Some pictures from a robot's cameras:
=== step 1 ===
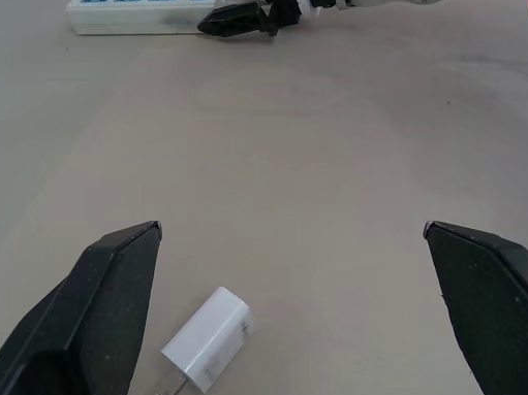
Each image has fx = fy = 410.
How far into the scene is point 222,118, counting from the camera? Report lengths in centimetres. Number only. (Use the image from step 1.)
36.1
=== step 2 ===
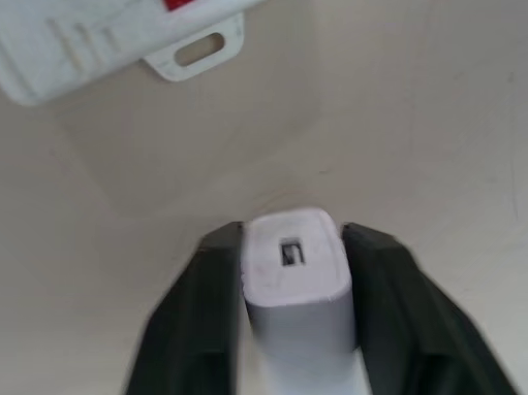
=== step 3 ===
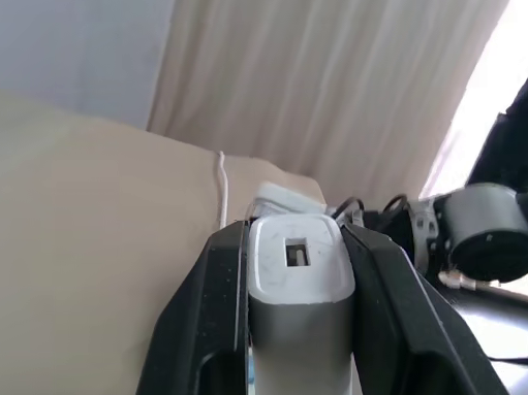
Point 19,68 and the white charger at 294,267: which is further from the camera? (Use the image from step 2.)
white charger at 294,267
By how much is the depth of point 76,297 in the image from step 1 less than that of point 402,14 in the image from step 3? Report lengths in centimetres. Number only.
128.2
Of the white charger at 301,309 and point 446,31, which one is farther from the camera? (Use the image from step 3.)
point 446,31
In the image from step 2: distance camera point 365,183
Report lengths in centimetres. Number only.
10.8
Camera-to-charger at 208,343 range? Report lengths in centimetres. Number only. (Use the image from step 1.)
19.7
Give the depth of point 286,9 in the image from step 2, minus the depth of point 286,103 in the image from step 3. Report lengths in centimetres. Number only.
-137.9
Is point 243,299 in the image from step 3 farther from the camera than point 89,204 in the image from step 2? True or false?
false
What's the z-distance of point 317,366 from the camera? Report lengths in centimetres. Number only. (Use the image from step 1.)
22.2
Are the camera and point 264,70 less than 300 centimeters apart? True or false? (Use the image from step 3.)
true
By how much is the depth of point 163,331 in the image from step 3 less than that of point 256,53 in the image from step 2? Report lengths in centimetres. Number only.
2.8
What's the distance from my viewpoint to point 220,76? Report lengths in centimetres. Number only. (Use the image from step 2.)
9.1
